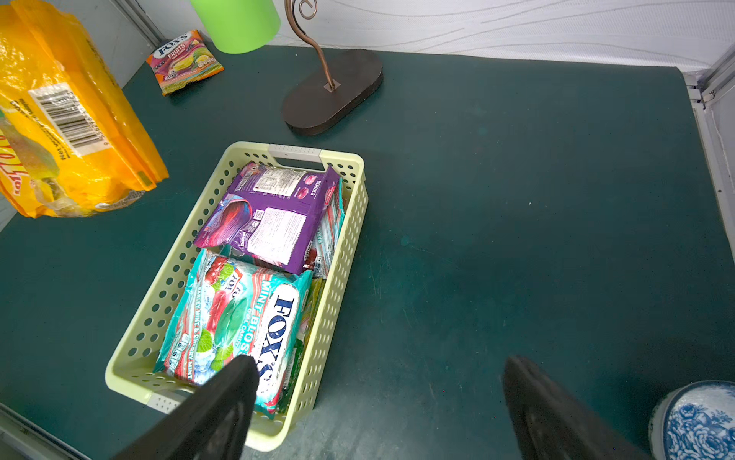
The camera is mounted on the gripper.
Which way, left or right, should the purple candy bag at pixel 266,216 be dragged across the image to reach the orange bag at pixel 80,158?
Left
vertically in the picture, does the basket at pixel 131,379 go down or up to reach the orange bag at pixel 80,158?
Up
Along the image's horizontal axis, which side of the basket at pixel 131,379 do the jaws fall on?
Right
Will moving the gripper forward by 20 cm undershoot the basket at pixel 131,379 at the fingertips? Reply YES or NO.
NO
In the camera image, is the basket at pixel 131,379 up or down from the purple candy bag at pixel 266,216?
Down
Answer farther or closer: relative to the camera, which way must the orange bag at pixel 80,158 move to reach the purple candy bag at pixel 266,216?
Farther
